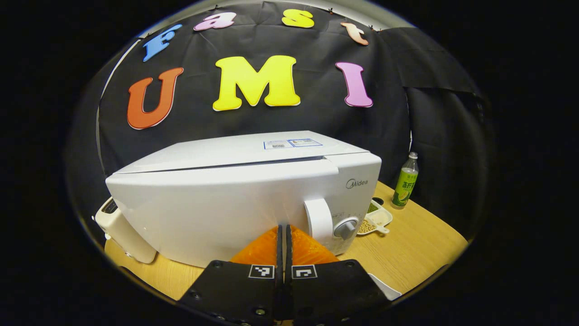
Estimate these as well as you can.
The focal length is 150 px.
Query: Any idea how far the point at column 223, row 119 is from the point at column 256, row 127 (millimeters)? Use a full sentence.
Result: The point at column 256, row 127 lies at a distance from the point at column 223, row 119 of about 134 millimeters.
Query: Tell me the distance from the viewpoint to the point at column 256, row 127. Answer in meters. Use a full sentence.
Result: The camera sees the point at column 256, row 127 at a depth of 0.525 meters.
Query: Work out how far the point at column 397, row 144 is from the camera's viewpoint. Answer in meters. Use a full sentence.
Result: In camera coordinates, the point at column 397, row 144 has a depth of 0.588 meters.
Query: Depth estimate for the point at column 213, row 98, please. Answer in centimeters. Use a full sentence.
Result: The z-distance from the camera to the point at column 213, row 98 is 44.2 centimeters.
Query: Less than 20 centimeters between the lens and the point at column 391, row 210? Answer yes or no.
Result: No.
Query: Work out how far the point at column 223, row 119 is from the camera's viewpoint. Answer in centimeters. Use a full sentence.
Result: From the lens, the point at column 223, row 119 is about 47.9 centimeters away.
